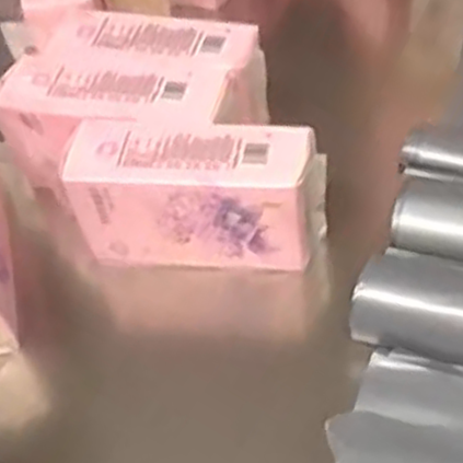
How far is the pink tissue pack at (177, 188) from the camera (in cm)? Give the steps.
Opposite edges: (64, 193), (324, 200)
Real span ≈ 27.0 cm
Span in the image = √((324 − 64)² + (200 − 193)²) = 260 px
Focal length ≈ 800 px
Depth = focal length × real span ÷ span in the image = 800 × 27.0 ÷ 260 = 83.1 cm
